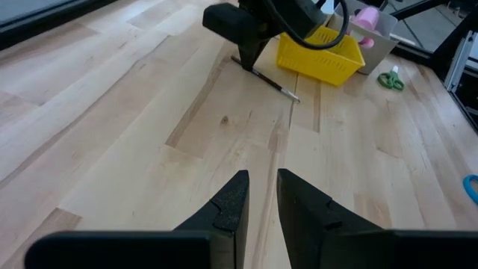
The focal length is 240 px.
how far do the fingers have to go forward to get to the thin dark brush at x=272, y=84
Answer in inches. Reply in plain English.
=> Along the gripper's pointing direction, the thin dark brush at x=272, y=84 lies ahead of the fingertips by 11.4 inches.
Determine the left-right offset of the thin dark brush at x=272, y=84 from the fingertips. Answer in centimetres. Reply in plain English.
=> Seen from the wrist camera, the thin dark brush at x=272, y=84 is offset from the fingertips by 3.9 centimetres right.
